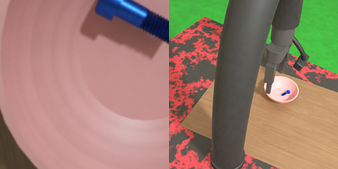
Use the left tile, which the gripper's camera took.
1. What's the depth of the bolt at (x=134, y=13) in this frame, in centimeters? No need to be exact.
11 centimeters
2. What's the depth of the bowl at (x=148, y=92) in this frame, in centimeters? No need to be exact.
14 centimeters
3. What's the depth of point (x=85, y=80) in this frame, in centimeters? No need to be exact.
13 centimeters
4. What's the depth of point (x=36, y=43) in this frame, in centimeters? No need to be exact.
12 centimeters
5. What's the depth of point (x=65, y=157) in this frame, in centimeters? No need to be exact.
12 centimeters
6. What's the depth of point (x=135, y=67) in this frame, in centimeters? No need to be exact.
13 centimeters
